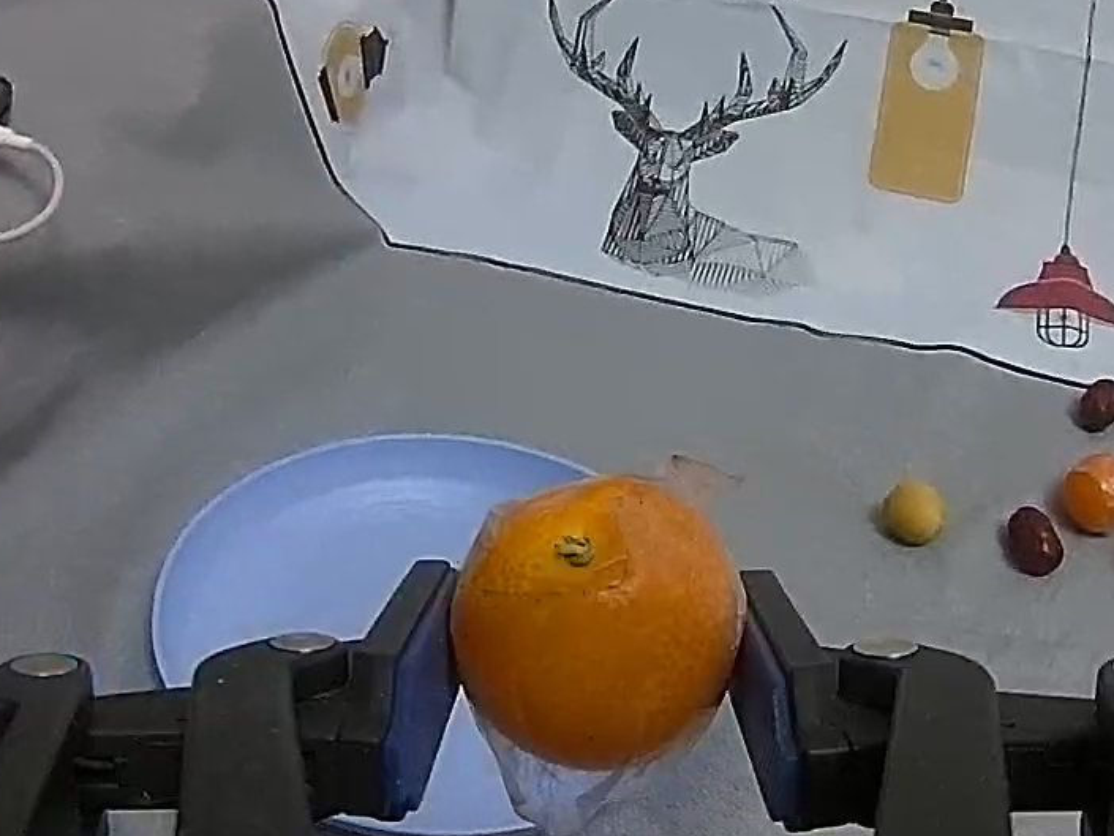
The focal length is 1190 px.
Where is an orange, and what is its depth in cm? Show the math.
Position in the image: (598, 618)
Opposite edges: (467, 697), (736, 576)
Size in the image = sqrt((736 - 467)^2 + (697 - 576)^2) = 295 px
Real size ≈ 3.3 cm
Distance from the camera = focal length * real size / size in the image = 1190 * 3.3 / 295 = 13.3 cm
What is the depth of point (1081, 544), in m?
0.51
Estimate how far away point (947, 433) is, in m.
0.57
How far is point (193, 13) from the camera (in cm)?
56.5
